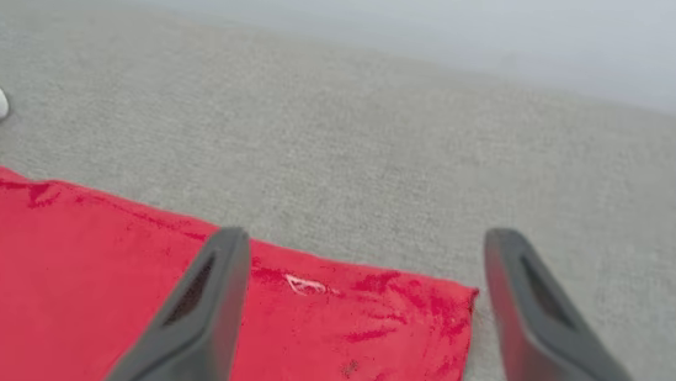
[INFO] which farther the point at (470, 135) vs the point at (46, 225): the point at (470, 135)
[INFO] d(the point at (538, 217), the point at (46, 225)): 24.7cm
[INFO] depth of the point at (379, 310): 26.1cm
[INFO] d(the point at (608, 263), the point at (108, 243)): 24.1cm
